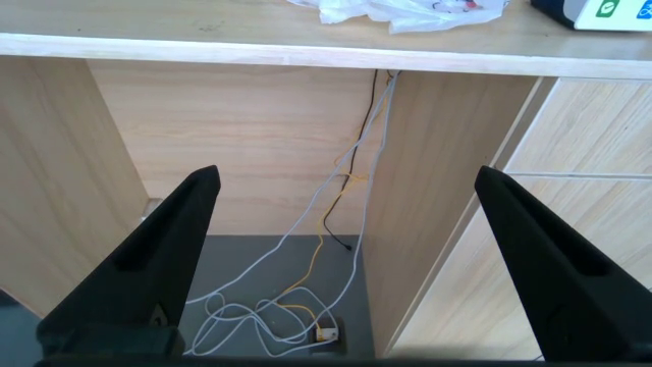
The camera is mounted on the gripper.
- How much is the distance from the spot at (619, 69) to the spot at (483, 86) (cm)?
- About 15.5 cm.
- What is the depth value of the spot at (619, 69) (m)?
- It's roughly 0.317 m from the lens.
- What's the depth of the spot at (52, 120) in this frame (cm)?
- Looks like 71.3 cm.
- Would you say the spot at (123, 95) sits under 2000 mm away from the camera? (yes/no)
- yes
